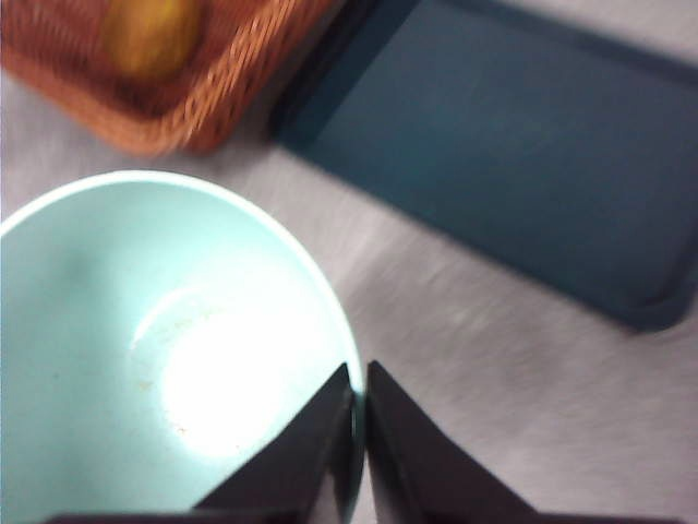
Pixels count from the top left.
### Check: the spot at pixel (465, 497) nearer than 8.7 cm to camera?
yes

### what is distance between the spot at pixel (505, 82) and the spot at pixel (70, 37)
In centimeters, please.
31.0

### What's the camera's distance to the spot at pixel (57, 261)? In centimeters, please.
14.3

### Now find how far the spot at pixel (465, 497) is from the spot at pixel (590, 108). In centimeters, please.
28.0

### What's the distance to the spot at pixel (566, 96) from the camera position? In centimeters, please.
29.5

